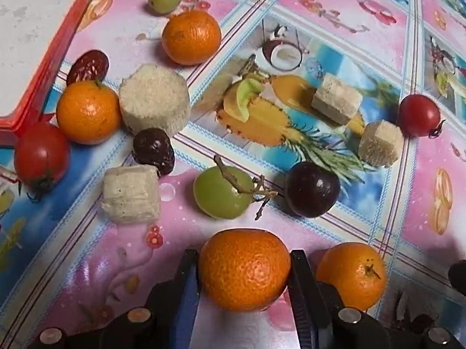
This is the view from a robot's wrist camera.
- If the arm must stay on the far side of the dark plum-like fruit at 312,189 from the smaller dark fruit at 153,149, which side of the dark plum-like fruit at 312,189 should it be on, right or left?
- Right
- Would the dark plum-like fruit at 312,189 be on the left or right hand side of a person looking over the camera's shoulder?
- Right
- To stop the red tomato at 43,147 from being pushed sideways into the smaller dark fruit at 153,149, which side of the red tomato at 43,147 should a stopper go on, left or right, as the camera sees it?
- Right
